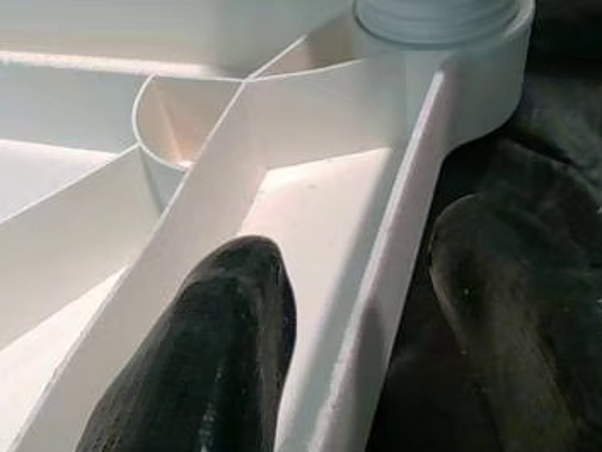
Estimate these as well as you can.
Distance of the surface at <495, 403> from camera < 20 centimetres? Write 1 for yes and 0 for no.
1
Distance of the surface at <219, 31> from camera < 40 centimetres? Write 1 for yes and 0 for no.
1
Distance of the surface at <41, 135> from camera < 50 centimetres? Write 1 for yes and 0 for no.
1
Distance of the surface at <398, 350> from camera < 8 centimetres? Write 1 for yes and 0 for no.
0
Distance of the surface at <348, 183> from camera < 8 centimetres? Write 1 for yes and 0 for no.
0
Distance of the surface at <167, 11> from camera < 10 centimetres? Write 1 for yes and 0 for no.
0
